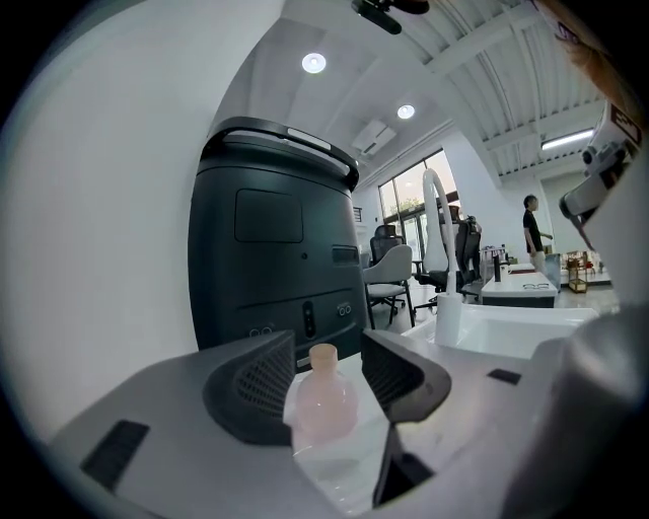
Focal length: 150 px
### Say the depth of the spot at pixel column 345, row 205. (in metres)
0.49

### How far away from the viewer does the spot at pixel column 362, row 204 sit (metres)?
6.29

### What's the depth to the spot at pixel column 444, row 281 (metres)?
1.29

